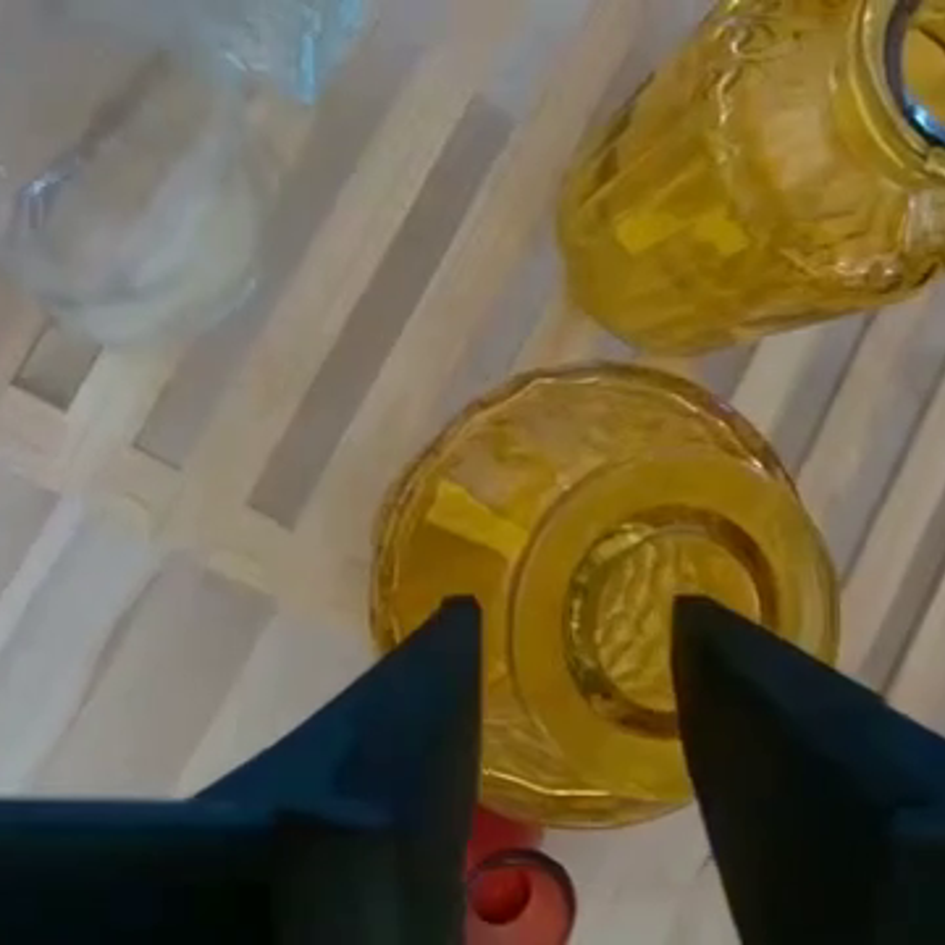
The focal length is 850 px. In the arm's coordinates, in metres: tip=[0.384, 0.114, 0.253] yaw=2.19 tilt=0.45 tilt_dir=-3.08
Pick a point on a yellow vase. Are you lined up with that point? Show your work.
Yellow vase: pixel (599, 584)
Spot straight below the gripper: (574, 628)
Gap right in the image ≈ 0.003 m
Gap up in the image ≈ 0.005 m
Image right, in the arm's axes = (cos(yaw), sin(yaw)) = (cos(2.19), sin(2.19)) = (-0.580, 0.814)
Image up, in the arm's axes = (-sin(yaw), cos(yaw)) = (-0.814, -0.580)
Move = gap right × image right + gap up × image up = 0.003 × (-0.580, 0.814) + 0.005 × (-0.814, -0.580) = (-0.006, 0.000) m
Goal = tip + move = (0.384, 0.114) + (-0.006, 0.000) = (0.378, 0.114) m
Length of the move = √((-0.006)² + 0.000²) = 0.006 m
Lined up (within 0.02 m)? 0.006 < 0.02, so yes
